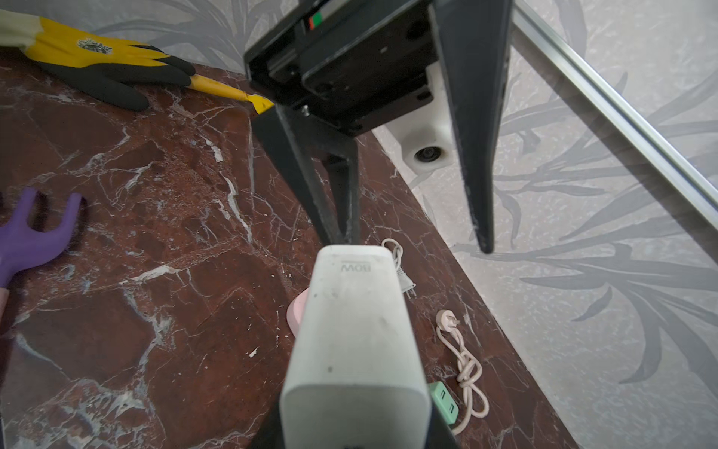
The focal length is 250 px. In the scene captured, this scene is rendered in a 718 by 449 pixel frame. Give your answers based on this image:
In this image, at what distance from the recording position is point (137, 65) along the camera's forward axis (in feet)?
1.253

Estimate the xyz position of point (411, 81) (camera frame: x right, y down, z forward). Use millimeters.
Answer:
(30, -65, 121)

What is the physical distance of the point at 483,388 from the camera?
0.474m

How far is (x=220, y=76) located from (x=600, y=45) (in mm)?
712

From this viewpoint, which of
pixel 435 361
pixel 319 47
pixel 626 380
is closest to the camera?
pixel 319 47

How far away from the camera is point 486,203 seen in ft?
0.280

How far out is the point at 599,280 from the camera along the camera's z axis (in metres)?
0.499

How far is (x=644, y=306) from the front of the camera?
0.462 metres

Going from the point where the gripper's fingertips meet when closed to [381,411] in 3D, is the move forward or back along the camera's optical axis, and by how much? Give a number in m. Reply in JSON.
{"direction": "back", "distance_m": 0.041}

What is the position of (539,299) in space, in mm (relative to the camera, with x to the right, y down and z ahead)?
(432, 154, 574)

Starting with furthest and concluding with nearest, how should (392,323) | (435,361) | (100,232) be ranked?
(435,361) → (100,232) → (392,323)

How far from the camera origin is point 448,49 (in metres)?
0.073

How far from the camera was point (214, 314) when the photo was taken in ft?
0.987

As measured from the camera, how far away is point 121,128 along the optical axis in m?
0.355

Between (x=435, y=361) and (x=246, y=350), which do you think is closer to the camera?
(x=246, y=350)

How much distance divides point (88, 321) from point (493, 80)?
359 millimetres

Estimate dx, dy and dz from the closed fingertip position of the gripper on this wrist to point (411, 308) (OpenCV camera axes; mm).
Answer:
(117, 95, 384)

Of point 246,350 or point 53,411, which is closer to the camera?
point 53,411

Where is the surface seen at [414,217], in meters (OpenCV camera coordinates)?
(0.166, -0.022, 0.647)

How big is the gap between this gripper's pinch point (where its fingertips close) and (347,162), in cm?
10.1

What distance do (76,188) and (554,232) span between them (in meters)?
0.791

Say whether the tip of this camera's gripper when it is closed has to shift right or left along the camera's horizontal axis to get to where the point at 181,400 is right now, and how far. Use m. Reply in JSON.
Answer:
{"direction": "left", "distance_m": 0.164}

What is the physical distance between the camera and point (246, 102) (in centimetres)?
52.5

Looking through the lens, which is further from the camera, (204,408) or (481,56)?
(204,408)

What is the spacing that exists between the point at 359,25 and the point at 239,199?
0.363m

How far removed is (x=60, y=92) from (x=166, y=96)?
0.402ft

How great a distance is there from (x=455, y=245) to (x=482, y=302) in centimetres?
14.9
